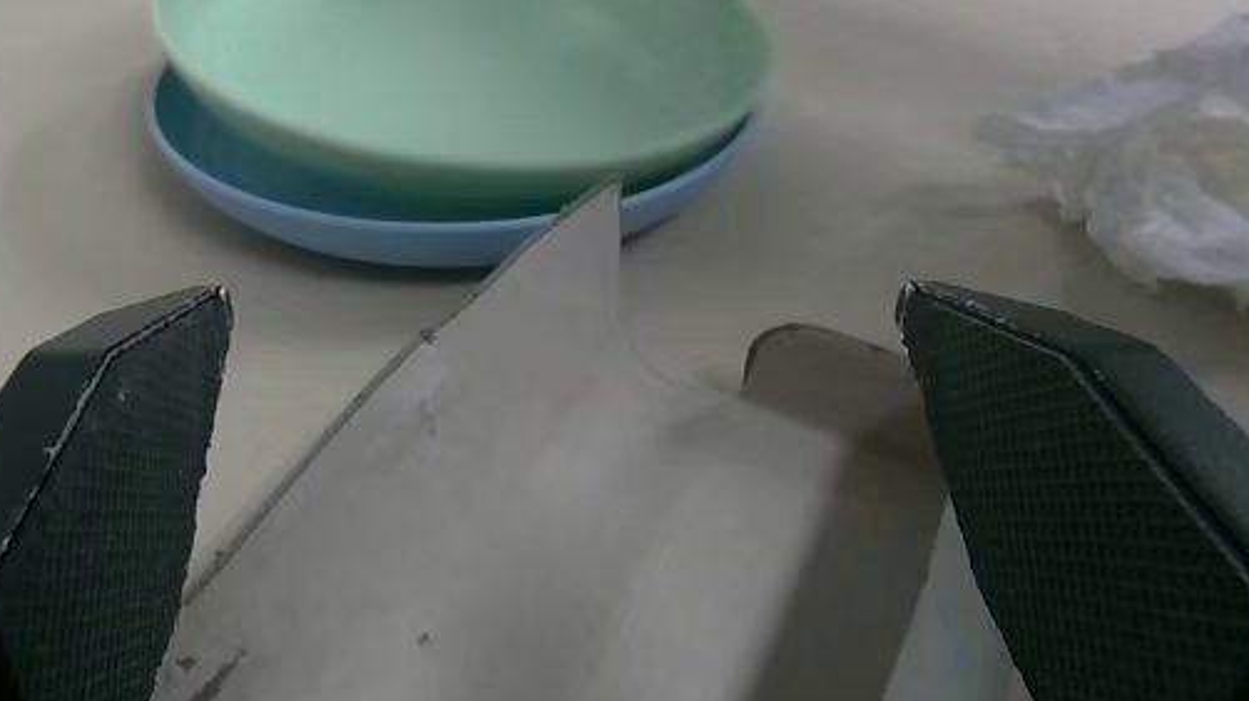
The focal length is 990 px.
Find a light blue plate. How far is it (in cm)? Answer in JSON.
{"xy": [294, 205], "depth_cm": 26.4}
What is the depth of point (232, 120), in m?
0.275
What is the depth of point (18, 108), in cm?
35.4
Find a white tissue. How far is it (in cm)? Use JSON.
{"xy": [1158, 155], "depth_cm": 25.2}
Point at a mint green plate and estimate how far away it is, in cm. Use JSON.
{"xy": [349, 8], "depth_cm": 35.9}
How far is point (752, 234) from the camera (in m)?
0.289
